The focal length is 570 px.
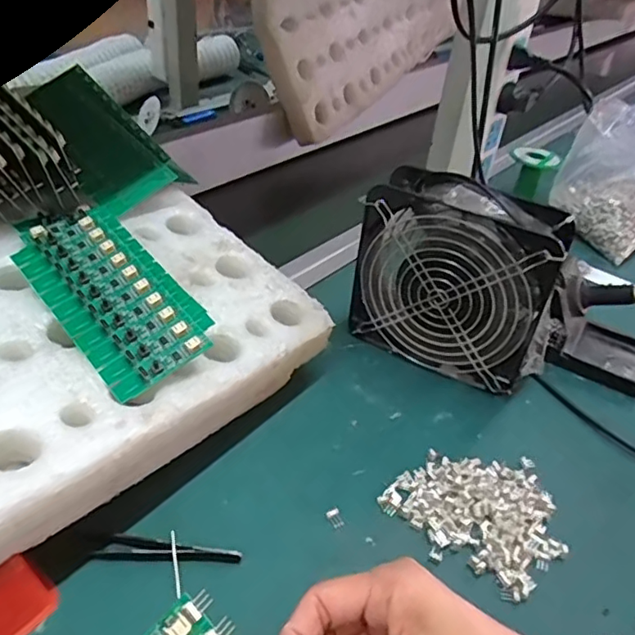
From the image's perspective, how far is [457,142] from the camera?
632mm

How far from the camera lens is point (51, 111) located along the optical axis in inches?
18.95

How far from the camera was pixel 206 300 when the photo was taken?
1.334 feet

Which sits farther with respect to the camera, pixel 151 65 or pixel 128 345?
pixel 151 65

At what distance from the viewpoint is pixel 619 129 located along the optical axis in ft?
2.128

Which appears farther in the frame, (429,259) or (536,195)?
(536,195)

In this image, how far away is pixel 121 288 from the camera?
1.197ft

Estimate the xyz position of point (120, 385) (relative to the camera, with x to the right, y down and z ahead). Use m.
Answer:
(-0.113, 0.039, 0.327)

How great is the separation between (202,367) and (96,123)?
0.251 metres

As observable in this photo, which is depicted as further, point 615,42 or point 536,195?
point 615,42

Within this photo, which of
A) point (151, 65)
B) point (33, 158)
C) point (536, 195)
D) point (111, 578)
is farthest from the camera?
point (151, 65)

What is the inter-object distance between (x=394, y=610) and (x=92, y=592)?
17.6cm

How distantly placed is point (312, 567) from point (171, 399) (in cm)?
13.3

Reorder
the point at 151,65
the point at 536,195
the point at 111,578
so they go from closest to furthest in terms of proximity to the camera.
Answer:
the point at 111,578 → the point at 536,195 → the point at 151,65

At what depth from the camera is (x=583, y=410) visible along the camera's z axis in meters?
0.463

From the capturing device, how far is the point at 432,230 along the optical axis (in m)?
0.425

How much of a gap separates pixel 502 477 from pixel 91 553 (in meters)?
0.272

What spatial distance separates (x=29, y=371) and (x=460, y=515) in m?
0.278

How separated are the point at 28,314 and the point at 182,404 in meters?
0.112

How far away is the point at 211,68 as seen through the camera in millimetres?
1067

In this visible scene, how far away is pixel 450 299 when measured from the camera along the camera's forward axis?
444mm

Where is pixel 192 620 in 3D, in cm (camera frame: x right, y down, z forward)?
(-5.0, 12.0, 22.7)

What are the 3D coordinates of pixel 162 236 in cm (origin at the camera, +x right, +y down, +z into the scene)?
(-12.1, -6.3, 44.8)
